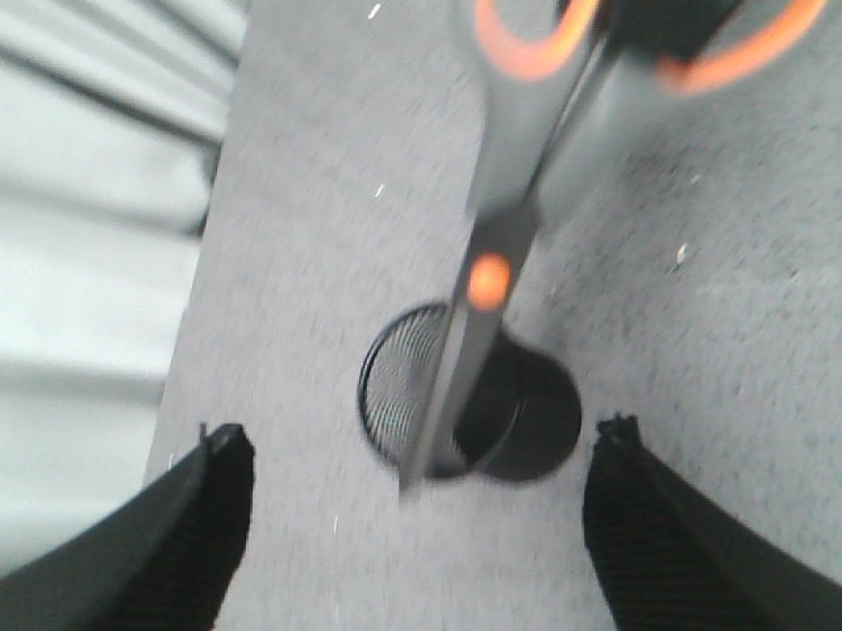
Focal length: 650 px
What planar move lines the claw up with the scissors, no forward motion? Right by 3.5 cm, up by 6.1 cm
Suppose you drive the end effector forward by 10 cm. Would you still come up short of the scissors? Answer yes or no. No
